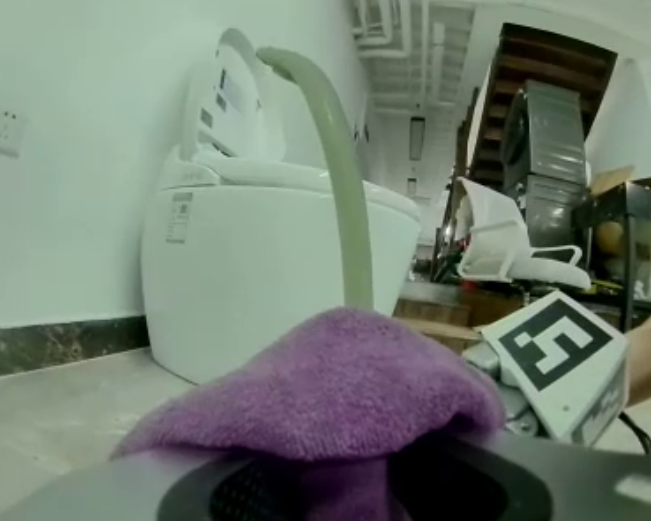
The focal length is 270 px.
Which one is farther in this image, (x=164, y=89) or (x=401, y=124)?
(x=401, y=124)

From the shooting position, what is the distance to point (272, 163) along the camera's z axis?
466 millimetres

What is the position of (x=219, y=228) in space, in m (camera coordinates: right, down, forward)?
(-0.188, -0.058, 0.460)

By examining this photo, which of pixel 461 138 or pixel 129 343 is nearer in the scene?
pixel 129 343

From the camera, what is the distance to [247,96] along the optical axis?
0.828m

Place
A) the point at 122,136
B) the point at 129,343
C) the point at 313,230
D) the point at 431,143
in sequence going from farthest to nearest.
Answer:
the point at 431,143, the point at 129,343, the point at 122,136, the point at 313,230

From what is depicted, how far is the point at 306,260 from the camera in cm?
44.9

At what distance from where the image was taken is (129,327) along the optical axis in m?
0.583

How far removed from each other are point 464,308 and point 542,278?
0.438m

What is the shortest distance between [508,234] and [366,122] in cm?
245.0

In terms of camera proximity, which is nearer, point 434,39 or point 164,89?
point 164,89

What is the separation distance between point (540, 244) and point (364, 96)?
227.1cm

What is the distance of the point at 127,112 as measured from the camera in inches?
20.45

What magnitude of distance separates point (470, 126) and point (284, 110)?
9.324ft

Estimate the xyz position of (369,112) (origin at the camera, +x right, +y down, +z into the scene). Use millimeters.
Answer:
(514, -1810, 3014)

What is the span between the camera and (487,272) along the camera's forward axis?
3.339 feet

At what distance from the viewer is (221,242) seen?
0.459 meters

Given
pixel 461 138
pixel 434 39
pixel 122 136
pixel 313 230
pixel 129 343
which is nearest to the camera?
pixel 313 230

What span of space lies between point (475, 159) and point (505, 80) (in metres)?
0.936

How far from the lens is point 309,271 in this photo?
1.476ft

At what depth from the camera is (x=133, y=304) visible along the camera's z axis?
60.1 centimetres

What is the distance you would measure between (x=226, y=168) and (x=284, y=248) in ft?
0.643

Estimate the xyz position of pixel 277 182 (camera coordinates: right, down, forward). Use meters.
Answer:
(-0.083, -0.136, 0.458)
